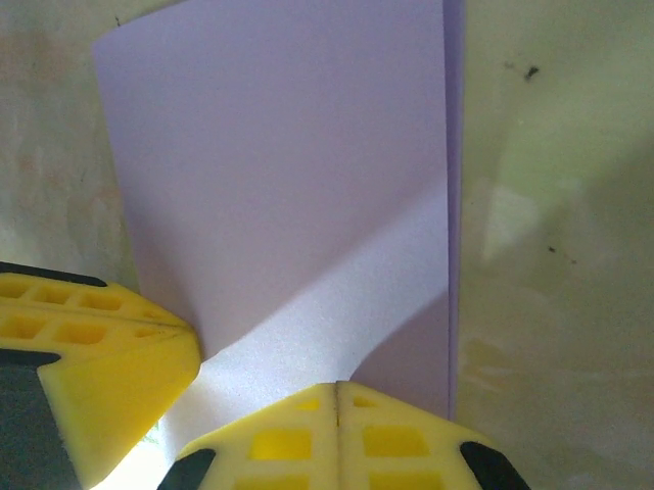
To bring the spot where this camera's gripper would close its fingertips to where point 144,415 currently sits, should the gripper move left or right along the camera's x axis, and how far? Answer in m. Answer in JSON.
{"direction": "left", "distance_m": 0.050}

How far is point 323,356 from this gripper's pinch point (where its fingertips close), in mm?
11

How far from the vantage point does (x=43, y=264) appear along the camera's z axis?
0.165 meters

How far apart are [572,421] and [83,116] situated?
15.4 centimetres

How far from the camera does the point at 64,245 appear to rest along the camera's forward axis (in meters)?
0.152

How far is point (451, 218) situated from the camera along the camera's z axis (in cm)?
7.2

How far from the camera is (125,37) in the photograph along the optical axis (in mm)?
109

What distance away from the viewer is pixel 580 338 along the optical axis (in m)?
0.065

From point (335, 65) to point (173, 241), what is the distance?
2.74 inches

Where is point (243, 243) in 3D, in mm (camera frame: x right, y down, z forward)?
(-22, -1, 101)

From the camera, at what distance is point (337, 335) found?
0.300 ft

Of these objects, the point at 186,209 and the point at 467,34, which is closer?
the point at 467,34

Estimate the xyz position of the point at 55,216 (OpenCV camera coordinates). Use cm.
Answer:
(-10.5, -1.1, 15.1)

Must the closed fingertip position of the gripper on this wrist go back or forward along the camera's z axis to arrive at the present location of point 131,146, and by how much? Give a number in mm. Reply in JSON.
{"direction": "forward", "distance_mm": 25}

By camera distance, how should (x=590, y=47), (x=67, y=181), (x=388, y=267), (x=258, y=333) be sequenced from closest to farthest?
(x=590, y=47) < (x=388, y=267) < (x=258, y=333) < (x=67, y=181)

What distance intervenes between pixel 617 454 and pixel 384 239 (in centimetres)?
5.4

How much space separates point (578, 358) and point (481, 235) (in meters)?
0.026

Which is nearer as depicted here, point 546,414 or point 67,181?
point 546,414

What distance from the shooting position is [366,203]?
0.081m

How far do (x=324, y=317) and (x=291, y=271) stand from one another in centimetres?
1.3

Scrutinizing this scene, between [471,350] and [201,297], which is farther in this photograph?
[201,297]

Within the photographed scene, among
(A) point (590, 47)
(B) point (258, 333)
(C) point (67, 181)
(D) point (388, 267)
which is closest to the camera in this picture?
(A) point (590, 47)

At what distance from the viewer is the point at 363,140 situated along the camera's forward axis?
0.257 feet

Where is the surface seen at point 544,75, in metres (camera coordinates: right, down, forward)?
(0.033, -0.026, 0.060)

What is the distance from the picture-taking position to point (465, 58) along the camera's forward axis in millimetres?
66

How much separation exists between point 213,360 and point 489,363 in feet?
0.259

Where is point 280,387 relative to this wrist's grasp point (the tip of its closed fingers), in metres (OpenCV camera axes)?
(-0.015, 0.001, 0.012)
